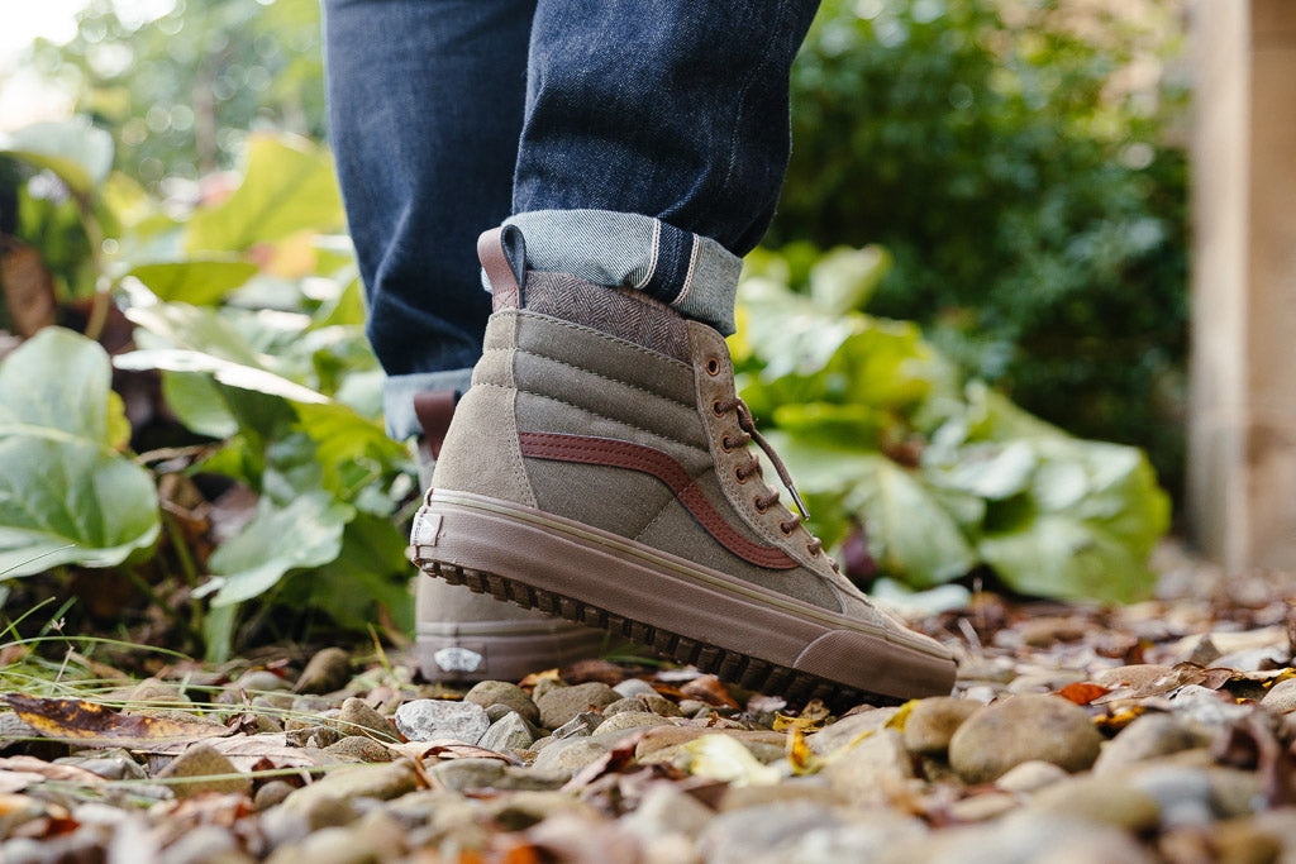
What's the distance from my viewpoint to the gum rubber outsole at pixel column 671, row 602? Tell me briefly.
Depth: 78.7 cm.
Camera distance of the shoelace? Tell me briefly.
Its depth is about 83.9 cm.
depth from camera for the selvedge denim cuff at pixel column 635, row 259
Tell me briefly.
That's 76.9 cm.
